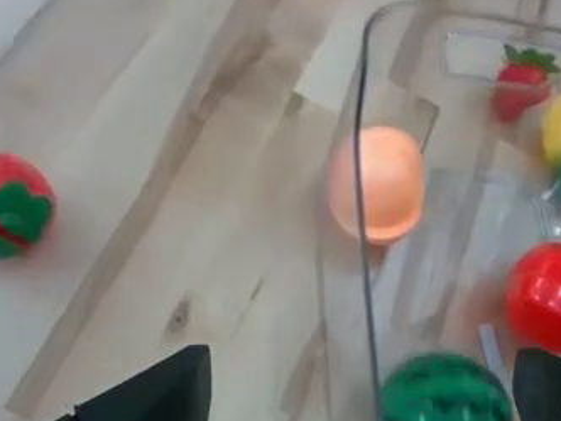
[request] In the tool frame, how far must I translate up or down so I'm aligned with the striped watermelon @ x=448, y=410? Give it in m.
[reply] Down 0.072 metres
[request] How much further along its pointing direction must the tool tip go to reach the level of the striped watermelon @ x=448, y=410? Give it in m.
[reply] 0.094 metres
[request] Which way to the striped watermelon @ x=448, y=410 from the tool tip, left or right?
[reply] Right
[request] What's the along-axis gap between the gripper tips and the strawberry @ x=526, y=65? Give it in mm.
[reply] 282 millimetres
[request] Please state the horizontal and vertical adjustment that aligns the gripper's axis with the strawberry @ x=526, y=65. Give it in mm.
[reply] Right 126 millimetres; up 62 millimetres
